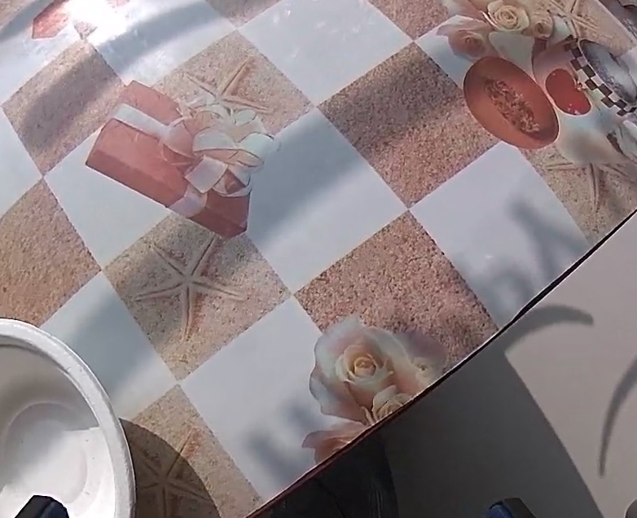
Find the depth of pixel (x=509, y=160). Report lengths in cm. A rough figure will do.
It's 22 cm away.

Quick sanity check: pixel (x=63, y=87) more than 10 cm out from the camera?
Yes

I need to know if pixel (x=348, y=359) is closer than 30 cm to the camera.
Yes

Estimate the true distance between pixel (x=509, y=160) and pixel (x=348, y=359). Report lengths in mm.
roughly 118 mm

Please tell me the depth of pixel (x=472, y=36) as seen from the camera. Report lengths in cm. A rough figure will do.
Pixel (x=472, y=36) sits about 23 cm away.

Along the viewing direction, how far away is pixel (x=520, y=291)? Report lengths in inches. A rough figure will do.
Looks like 8 in.

